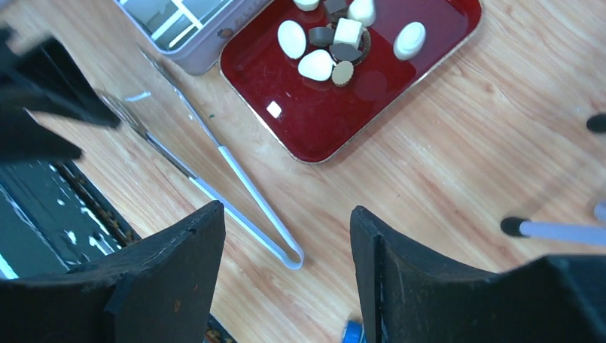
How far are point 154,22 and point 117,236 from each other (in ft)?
0.79

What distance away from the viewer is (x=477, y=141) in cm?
32.3

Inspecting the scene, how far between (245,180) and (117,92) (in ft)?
0.63

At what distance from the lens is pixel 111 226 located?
0.37 metres

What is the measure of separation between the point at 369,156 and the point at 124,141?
27.9cm

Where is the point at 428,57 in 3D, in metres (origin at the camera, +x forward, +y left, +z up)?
(0.332, -0.129, 0.117)

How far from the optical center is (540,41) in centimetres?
32.2

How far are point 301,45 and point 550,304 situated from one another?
1.090 ft

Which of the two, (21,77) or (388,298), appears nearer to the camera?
(388,298)

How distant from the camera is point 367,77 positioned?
0.34m

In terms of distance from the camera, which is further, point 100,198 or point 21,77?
point 100,198

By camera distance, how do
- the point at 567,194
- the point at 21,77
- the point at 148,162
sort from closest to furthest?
the point at 21,77, the point at 567,194, the point at 148,162

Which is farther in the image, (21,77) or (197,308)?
(21,77)

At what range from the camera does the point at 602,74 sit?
313 millimetres

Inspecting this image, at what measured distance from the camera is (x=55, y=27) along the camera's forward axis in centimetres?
39.3

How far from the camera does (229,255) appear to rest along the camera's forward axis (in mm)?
346

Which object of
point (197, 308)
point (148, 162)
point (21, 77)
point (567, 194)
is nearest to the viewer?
point (197, 308)

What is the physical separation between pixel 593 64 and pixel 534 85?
5.6 cm

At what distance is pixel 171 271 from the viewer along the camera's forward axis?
0.296 ft

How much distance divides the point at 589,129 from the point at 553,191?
67 millimetres

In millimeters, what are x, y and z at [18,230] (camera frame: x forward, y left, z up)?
(376, 339, -70)

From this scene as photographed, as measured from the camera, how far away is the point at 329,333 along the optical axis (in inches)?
12.92

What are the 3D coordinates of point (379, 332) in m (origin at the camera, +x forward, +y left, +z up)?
(0.097, -0.023, -0.049)
